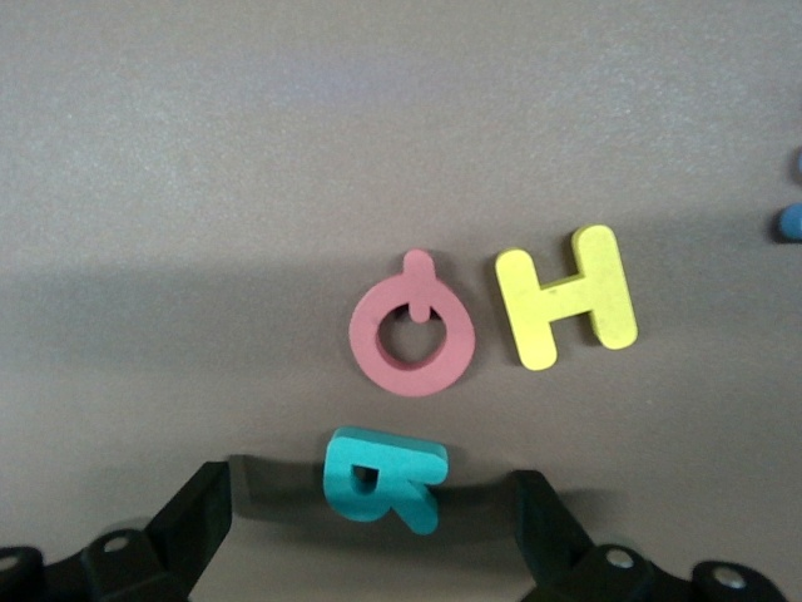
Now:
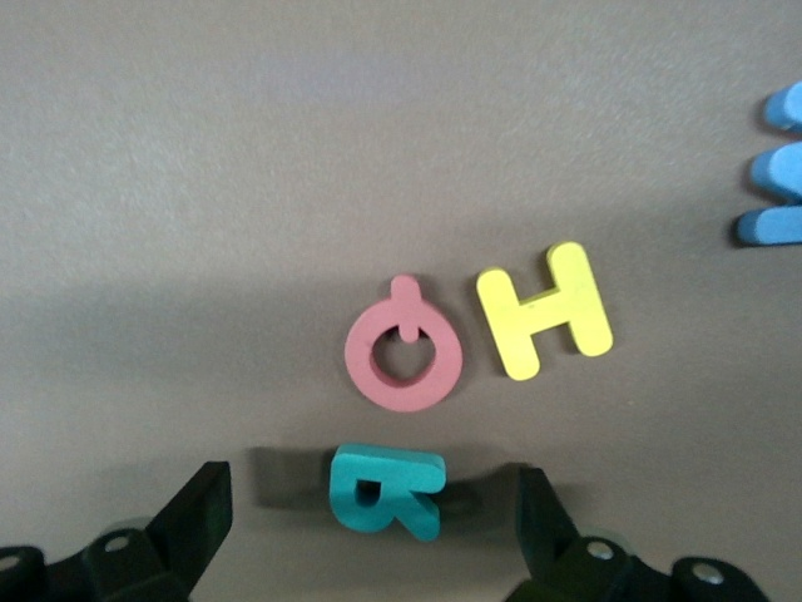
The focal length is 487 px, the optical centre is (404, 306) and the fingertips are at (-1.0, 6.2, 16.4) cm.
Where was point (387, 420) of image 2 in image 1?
[390, 405]
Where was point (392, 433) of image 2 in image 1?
[394, 419]
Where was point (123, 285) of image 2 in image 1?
[118, 267]
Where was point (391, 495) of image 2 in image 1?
[389, 484]
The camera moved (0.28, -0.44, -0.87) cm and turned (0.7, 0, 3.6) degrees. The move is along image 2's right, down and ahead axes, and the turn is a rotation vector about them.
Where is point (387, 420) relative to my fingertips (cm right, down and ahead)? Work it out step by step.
Match in image 1: (390, 405)
Lens distortion: small
Corrected for the turn = (390, 405) rotated by (-0.7, 0, -3.6) degrees = (396, 412)
Parallax in x = 396 − 387 = 9 px, too small to triangulate
Depth by eye ≈ 14.5 cm
Right of the camera = (x − centre x) × depth / focal length = (387 − 404) × 14.5 / 487 = -0.5 cm
Down from the camera = (y − centre y) × depth / focal length = (420 − 306) × 14.5 / 487 = 3.4 cm
Offset = (right, down, depth) − fingertips = (-0.5, 3.4, 14.5) − (-1.0, 6.2, 16.4) = (0.5, -2.8, -1.9) cm
Between the fingers? no
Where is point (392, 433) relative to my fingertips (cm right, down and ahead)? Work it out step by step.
Match in image 1: (394, 419)
Lens distortion: small
Corrected for the turn = (394, 419) rotated by (-0.7, 0, -3.6) degrees = (401, 426)
Parallax in x = 401 − 392 = 9 px, too small to triangulate
Depth by eye ≈ 14.5 cm
Right of the camera = (x − centre x) × depth / focal length = (392 − 404) × 14.5 / 487 = -0.4 cm
Down from the camera = (y − centre y) × depth / focal length = (433 − 306) × 14.5 / 487 = 3.8 cm
Offset = (right, down, depth) − fingertips = (-0.4, 3.8, 14.5) − (-1.0, 6.2, 16.4) = (0.6, -2.4, -1.9) cm
Between the fingers? no
